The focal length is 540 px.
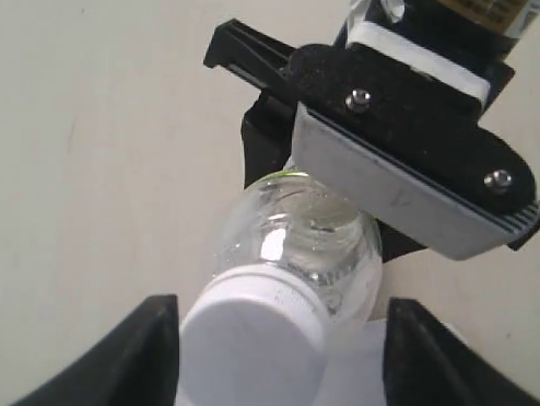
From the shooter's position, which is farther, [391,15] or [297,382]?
[391,15]

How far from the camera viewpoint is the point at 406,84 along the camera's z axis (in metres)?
0.164

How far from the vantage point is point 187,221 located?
0.392 m

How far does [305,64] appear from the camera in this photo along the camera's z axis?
0.519ft

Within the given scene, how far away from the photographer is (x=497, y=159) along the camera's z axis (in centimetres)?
15.7

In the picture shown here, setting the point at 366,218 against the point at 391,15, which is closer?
the point at 391,15

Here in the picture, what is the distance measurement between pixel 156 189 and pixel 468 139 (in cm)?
28.6

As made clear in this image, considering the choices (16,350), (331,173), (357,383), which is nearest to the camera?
(331,173)

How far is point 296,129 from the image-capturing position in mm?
162

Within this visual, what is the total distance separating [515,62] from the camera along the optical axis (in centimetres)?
34.3

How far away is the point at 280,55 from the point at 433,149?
0.348 feet

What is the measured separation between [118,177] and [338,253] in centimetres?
27.5

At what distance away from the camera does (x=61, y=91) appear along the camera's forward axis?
0.456 metres

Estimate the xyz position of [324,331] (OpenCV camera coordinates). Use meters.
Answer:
(0.015, 0.035, 0.148)

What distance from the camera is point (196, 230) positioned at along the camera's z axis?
1.273 feet

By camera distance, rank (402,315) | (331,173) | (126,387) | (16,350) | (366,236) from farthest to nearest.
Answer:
(16,350)
(366,236)
(331,173)
(402,315)
(126,387)

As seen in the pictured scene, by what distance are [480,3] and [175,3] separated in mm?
311

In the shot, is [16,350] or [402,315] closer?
[402,315]

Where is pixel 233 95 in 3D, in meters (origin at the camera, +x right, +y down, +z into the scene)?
(-0.027, -0.080, 0.403)

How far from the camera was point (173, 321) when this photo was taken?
112 mm

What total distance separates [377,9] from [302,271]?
9.2 centimetres

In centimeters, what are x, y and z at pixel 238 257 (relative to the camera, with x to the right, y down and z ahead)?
(-1.0, 1.8, 17.9)

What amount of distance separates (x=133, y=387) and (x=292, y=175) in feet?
0.410
